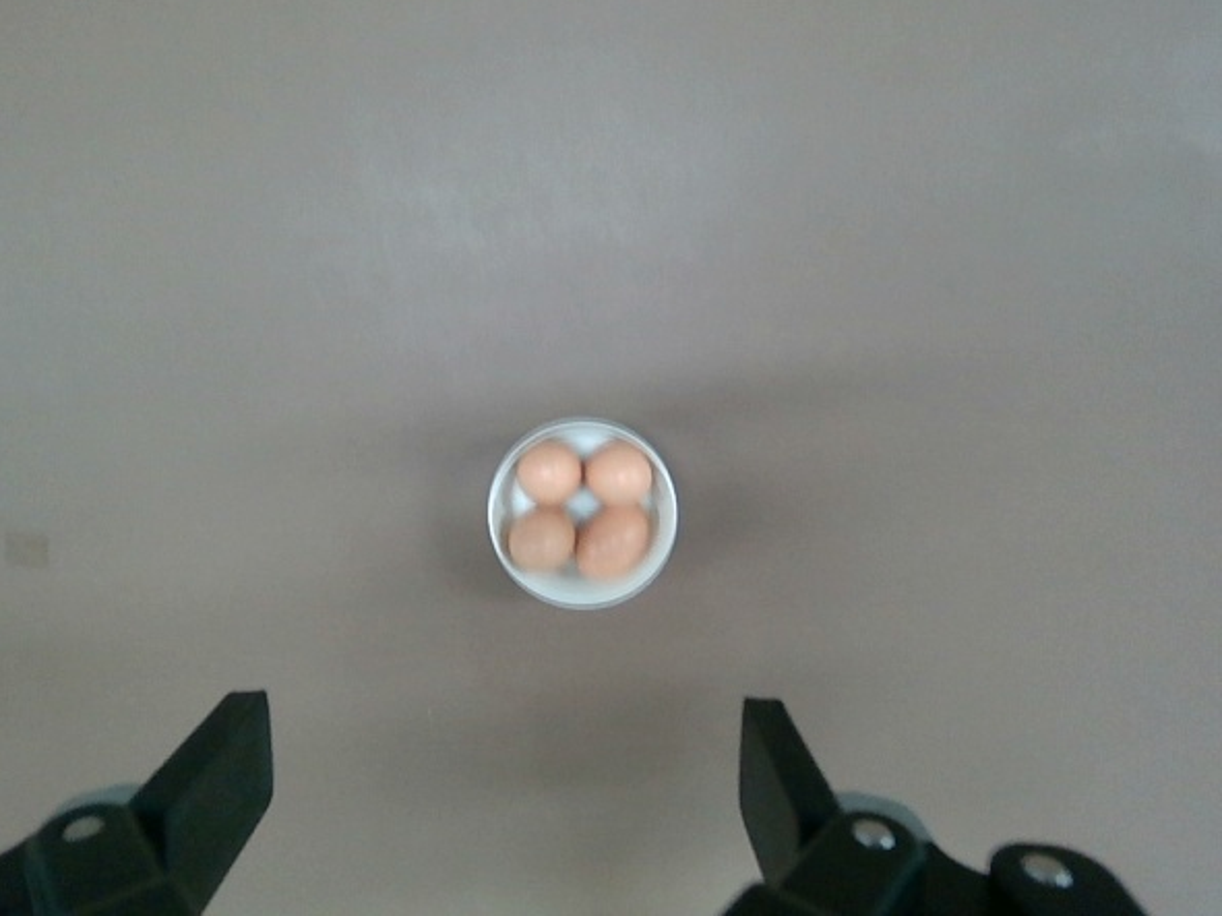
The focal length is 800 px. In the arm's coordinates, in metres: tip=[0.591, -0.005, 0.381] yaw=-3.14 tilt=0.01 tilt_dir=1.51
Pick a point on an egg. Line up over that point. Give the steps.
Egg: at (617, 534)
Going straight down, the gripper lands at: (543, 448)
Offset right in the picture ≈ 0.046 m
Offset up in the picture ≈ -0.055 m
Picture right, in the arm's axes = (cos(yaw), sin(yaw)) = (cos(-3.14), sin(-3.14)) = (-1.000, -0.002)
Picture up, in the arm's axes = (-sin(yaw), cos(yaw)) = (0.002, -1.000)
Move = offset right × picture right + offset up × picture up = 0.046 × (-1.000, -0.002) + (-0.055) × (0.002, -1.000) = (-0.046, 0.055) m
Goal = tip + move = (0.591, -0.005) + (-0.046, 0.055) = (0.545, 0.050) m
Length of the move = √((-0.046)² + 0.055²) = 0.072 m
Already lined up (within 0.02 m)? 0.072 ≥ 0.02, so no
